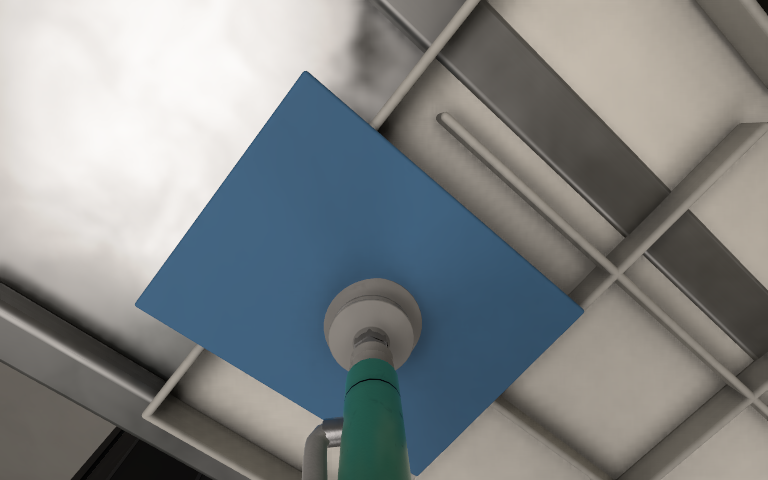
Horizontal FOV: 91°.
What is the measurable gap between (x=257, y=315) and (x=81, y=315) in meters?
0.103

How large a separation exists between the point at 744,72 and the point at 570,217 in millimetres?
95

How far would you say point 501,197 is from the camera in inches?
6.94

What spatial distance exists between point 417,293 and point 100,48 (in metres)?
0.171

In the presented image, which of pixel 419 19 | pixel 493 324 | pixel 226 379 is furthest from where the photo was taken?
pixel 226 379

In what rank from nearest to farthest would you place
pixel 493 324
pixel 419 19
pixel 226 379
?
pixel 419 19, pixel 493 324, pixel 226 379

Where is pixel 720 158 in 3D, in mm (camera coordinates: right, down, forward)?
(148, -36, 167)

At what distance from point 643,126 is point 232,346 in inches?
8.20

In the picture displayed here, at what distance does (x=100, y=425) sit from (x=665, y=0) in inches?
62.62

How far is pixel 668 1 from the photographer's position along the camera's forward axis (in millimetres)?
158

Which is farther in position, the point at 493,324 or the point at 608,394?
the point at 608,394

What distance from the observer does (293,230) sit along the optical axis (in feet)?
0.506

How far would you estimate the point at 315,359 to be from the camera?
17.2 cm

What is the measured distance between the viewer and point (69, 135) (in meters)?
0.170

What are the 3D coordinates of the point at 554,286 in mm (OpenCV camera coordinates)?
(77, 21, 170)

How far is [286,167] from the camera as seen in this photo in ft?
0.482

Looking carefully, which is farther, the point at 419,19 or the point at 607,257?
the point at 607,257

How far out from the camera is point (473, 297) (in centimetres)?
16.9

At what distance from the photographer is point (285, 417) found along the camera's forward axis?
20.2 cm

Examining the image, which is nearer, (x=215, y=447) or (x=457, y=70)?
(x=457, y=70)

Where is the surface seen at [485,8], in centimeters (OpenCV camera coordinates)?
(4.1, -9.4, 15.3)

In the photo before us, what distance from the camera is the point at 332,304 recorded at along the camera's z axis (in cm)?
16.4

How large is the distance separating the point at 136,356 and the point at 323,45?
18.3cm
